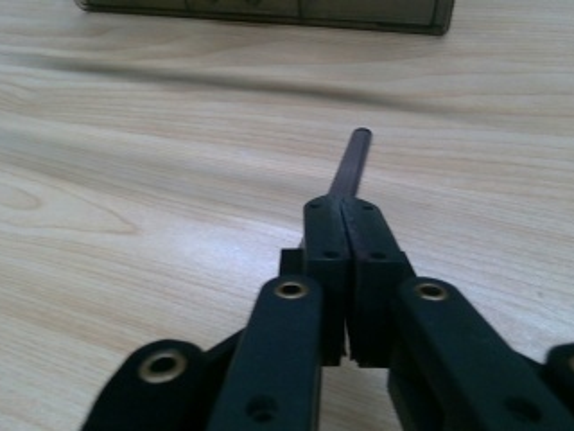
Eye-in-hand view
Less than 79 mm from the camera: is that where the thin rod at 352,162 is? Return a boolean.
false
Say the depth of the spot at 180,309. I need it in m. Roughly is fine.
0.13 m
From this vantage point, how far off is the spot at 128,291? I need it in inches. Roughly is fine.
5 in
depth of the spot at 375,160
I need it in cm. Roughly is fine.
16 cm
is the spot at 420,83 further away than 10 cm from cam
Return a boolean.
true
